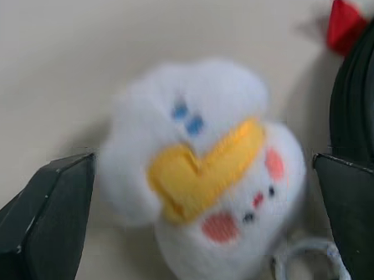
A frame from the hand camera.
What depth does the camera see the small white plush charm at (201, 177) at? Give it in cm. about 9.4 centimeters
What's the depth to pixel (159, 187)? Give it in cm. about 9.5 centimeters
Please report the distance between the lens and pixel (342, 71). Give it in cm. about 14.1 centimeters
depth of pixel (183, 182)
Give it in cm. about 9.4 centimeters
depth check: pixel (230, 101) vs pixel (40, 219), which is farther pixel (230, 101)
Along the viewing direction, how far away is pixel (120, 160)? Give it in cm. about 9.7 centimeters
